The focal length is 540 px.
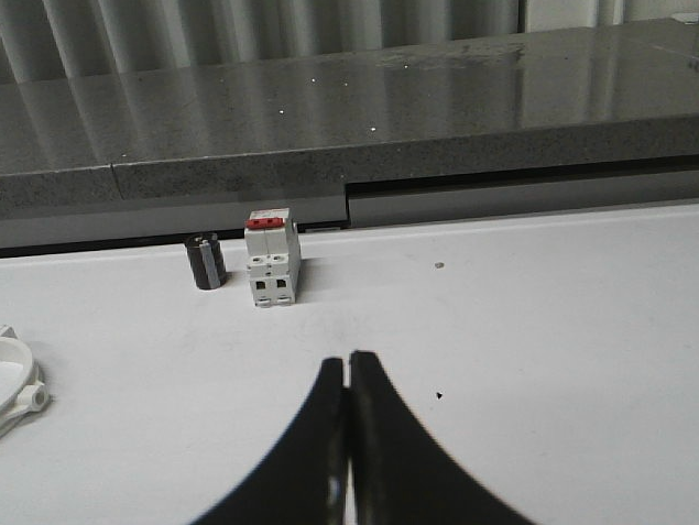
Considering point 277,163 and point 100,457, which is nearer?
point 100,457

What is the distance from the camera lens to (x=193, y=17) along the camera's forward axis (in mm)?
1013

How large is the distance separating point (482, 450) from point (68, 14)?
1093 millimetres

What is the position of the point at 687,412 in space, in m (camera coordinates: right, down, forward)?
(0.202, 0.089, 0.330)

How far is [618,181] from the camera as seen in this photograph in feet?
1.851

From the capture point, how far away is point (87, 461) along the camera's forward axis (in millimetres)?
340

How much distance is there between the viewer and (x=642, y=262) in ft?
1.562

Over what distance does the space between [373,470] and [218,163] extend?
49.4 cm

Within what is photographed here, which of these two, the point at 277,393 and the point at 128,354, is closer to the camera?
the point at 277,393

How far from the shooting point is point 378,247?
542 millimetres

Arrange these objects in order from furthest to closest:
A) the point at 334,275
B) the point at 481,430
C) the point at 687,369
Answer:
the point at 334,275 → the point at 687,369 → the point at 481,430

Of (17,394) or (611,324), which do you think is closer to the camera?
(17,394)

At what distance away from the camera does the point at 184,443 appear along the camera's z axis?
345mm

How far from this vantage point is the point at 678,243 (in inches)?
19.59

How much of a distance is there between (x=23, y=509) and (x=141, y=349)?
142 mm

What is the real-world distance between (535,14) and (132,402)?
98.6 centimetres

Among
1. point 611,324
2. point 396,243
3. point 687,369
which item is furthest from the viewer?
point 396,243

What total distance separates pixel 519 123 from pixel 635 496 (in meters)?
0.361

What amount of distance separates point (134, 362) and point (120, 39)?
839mm

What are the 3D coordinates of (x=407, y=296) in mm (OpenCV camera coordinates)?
(50, 29, 463)

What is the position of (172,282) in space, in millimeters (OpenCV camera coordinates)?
(-169, 19, 519)

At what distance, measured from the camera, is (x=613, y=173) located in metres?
0.565

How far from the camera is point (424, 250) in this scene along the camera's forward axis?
1.736 feet
